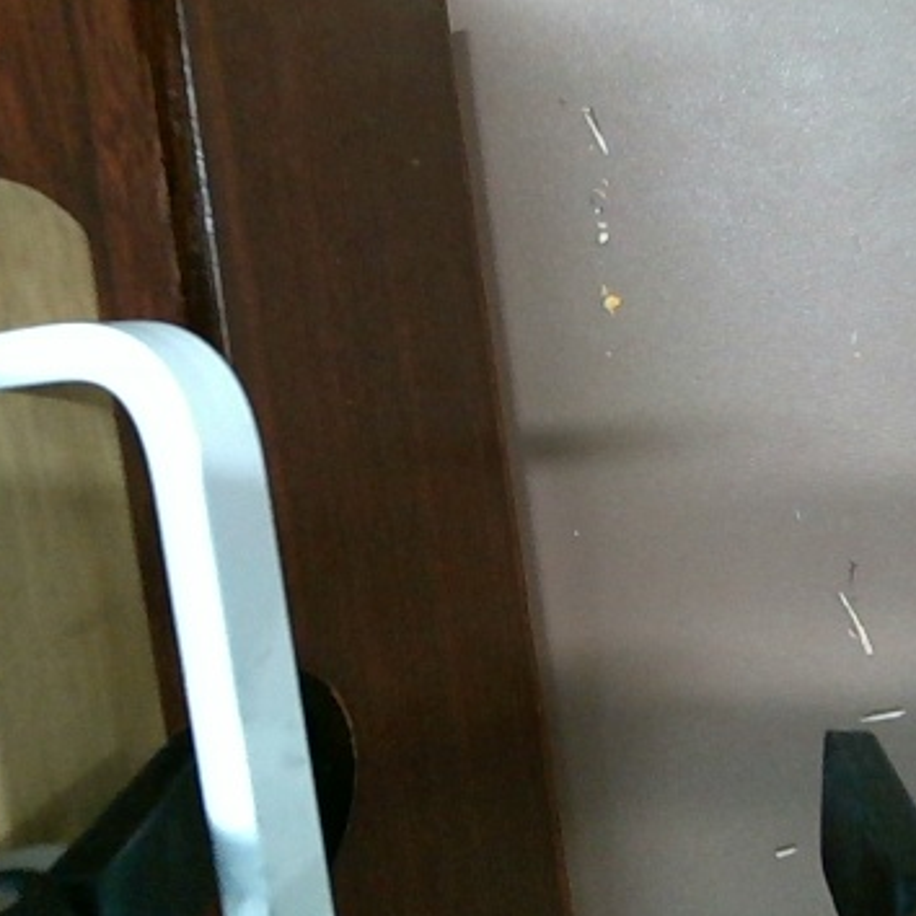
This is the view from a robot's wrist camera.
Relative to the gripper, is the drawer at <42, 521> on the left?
yes
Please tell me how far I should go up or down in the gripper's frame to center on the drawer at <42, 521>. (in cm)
up: 4.6 centimeters
